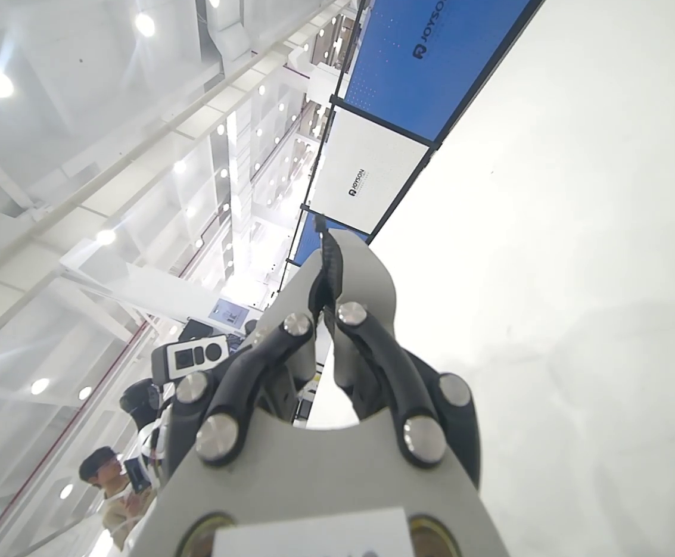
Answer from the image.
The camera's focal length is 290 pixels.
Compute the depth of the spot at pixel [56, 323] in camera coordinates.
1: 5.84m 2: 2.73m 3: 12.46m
1: 5.84m
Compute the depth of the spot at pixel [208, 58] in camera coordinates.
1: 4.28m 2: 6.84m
2: 6.84m
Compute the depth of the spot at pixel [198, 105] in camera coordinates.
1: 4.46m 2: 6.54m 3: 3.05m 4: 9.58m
2: 6.54m
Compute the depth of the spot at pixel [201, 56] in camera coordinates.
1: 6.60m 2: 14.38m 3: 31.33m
1: 6.60m
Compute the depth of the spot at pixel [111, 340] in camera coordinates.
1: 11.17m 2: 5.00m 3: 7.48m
3: 7.48m
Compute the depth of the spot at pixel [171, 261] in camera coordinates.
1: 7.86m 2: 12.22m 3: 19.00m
1: 7.86m
